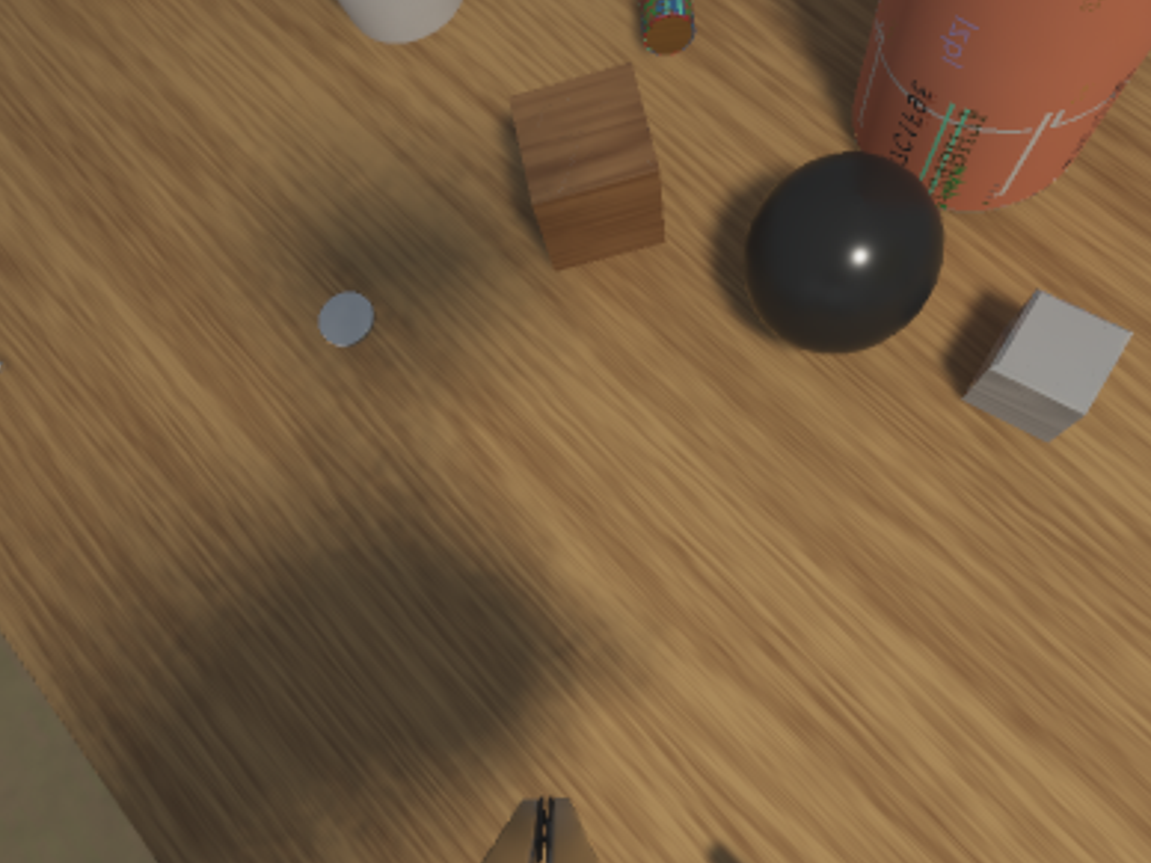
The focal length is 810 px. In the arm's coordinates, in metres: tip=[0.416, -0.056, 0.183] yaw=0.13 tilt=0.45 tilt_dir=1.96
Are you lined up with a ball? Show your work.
Ball: pixel (843, 253)
Where the gripper would land: (599, 771)
Error right in the picture ≈ 0.075 m
Error up in the picture ≈ 0.135 m
Picture right, in the arm's axes = (cos(yaw), sin(yaw)) = (cos(0.13), sin(0.13)) = (0.992, 0.130)
Picture up, in the arm's axes = (-sin(yaw), cos(yaw)) = (-0.130, 0.992)
Move = error right * picture right + error up * picture up = 0.075 * (0.992, 0.130) + 0.135 * (-0.130, 0.992) = (0.057, 0.144) m
Goal = tip + move = (0.416, -0.056) + (0.057, 0.144) = (0.473, 0.088) m
Length of the move = sqrt(0.057^2 + 0.144^2) = 0.155 m
Lined up (within 0.02 m)? 0.155 >= 0.02, so no
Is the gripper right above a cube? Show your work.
Cube: pixel (1048, 366)
Where the gripper would land: (599, 771)
Error right in the picture ≈ 0.132 m
Error up in the picture ≈ 0.110 m
Picture right, in the arm's axes = (cos(yaw), sin(yaw)) = (cos(0.13), sin(0.13)) = (0.992, 0.130)
Picture up, in the arm's axes = (-sin(yaw), cos(yaw)) = (-0.130, 0.992)
Move = error right * picture right + error up * picture up = 0.132 * (0.992, 0.130) + 0.110 * (-0.130, 0.992) = (0.117, 0.126) m
Goal = tip + move = (0.416, -0.056) + (0.117, 0.126) = (0.533, 0.070) m
Length of the move = sqrt(0.117^2 + 0.126^2) = 0.172 m
Lined up (within 0.02 m)? 0.172 >= 0.02, so no
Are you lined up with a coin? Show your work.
Coin: pixel (345, 318)
Where the gripper would land: (599, 771)
Error right in the picture ≈ -0.087 m
Error up in the picture ≈ 0.157 m
Picture right, in the arm's axes = (cos(yaw), sin(yaw)) = (cos(0.13), sin(0.13)) = (0.992, 0.130)
Picture up, in the arm's axes = (-sin(yaw), cos(yaw)) = (-0.130, 0.992)
Move = error right * picture right + error up * picture up = -0.087 * (0.992, 0.130) + 0.157 * (-0.130, 0.992) = (-0.107, 0.144) m
Goal = tip + move = (0.416, -0.056) + (-0.107, 0.144) = (0.309, 0.088) m
Length of the move = sqrt((-0.107)^2 + 0.144^2) = 0.179 m
Lined up (within 0.02 m)? 0.179 >= 0.02, so no
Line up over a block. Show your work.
Block: pixel (591, 167)
Where the gripper would land: (599, 771)
Error right in the picture ≈ 0.007 m
Error up in the picture ≈ 0.180 m
Picture right, in the arm's axes = (cos(yaw), sin(yaw)) = (cos(0.13), sin(0.13)) = (0.992, 0.130)
Picture up, in the arm's axes = (-sin(yaw), cos(yaw)) = (-0.130, 0.992)
Move = error right * picture right + error up * picture up = 0.007 * (0.992, 0.130) + 0.180 * (-0.130, 0.992) = (-0.016, 0.179) m
Goal = tip + move = (0.416, -0.056) + (-0.016, 0.179) = (0.400, 0.123) m
Length of the move = sqrt((-0.016)^2 + 0.179^2) = 0.180 m
Already lined up (within 0.02 m)? 0.180 >= 0.02, so no
